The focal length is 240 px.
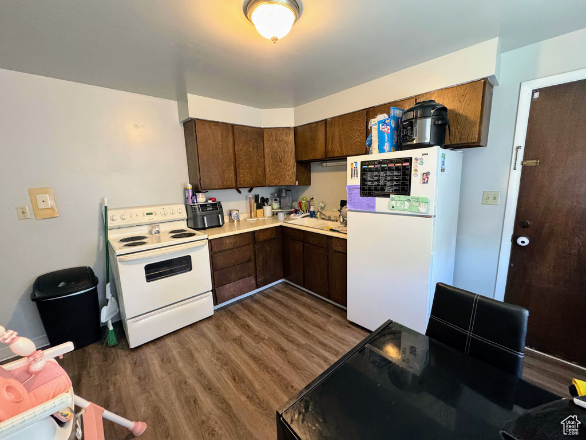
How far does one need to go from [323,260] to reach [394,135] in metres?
1.40

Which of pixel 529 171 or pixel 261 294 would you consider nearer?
pixel 529 171

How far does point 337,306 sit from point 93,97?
3.18m

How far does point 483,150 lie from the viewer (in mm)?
1984

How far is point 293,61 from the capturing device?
1.87 meters

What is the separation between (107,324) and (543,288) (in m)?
3.64

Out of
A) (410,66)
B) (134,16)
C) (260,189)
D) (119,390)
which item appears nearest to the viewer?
(134,16)

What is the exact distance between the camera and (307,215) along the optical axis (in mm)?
3311

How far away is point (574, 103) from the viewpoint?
162 centimetres

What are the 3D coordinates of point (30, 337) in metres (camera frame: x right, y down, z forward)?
(-2.31, 1.03, 2.09)

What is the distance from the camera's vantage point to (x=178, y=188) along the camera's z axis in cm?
280

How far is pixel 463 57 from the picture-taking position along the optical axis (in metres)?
1.75

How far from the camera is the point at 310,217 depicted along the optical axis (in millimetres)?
3252

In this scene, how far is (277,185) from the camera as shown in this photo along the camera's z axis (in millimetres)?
3287

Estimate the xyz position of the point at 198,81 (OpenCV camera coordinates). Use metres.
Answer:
(-0.87, -1.27, 2.18)

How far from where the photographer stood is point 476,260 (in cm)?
212

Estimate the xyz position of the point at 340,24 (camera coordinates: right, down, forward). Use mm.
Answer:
(291, -1187, 1447)

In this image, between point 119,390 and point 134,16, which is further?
point 119,390

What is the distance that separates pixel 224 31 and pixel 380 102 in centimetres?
145

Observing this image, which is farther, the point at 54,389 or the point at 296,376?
the point at 296,376

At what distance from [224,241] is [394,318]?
1.79 meters

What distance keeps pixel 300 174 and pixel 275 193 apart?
58 cm

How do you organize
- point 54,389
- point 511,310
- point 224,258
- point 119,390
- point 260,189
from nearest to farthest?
point 54,389 < point 511,310 < point 119,390 < point 224,258 < point 260,189
